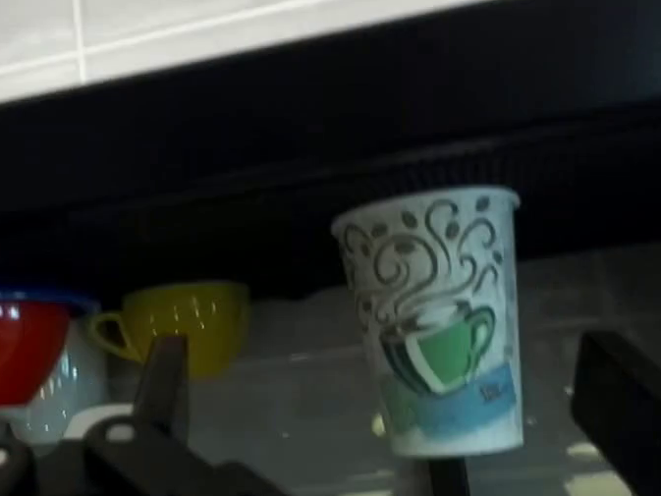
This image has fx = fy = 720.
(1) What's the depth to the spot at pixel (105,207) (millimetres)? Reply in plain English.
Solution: The camera sees the spot at pixel (105,207) at a depth of 269 millimetres.
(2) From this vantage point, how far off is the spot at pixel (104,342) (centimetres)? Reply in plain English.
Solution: From the viewpoint of this photo, the spot at pixel (104,342) is 49.9 centimetres away.
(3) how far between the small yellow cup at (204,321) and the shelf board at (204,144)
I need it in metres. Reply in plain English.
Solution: As the crow flies, the small yellow cup at (204,321) to the shelf board at (204,144) is 0.245 metres.
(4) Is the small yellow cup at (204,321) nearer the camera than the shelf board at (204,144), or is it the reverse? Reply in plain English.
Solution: Measured from the camera, the closer of the small yellow cup at (204,321) and the shelf board at (204,144) is the shelf board.
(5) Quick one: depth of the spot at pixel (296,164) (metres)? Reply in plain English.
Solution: The spot at pixel (296,164) has a depth from the camera of 0.258 metres.
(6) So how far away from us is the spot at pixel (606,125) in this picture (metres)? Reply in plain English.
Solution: The spot at pixel (606,125) has a depth from the camera of 0.254 metres.
